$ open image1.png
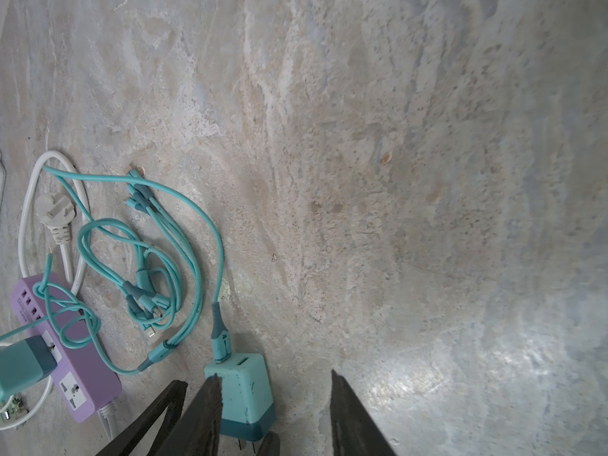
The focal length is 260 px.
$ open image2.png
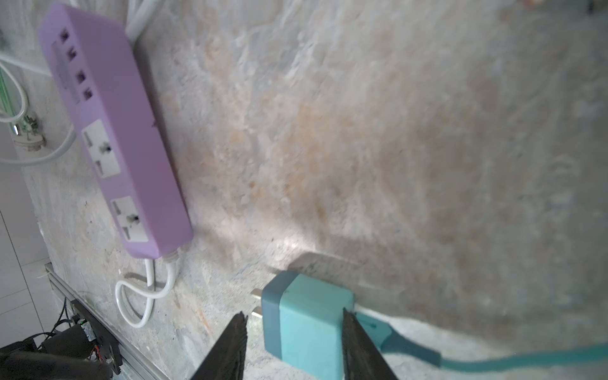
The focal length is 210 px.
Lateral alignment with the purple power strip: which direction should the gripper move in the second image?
left

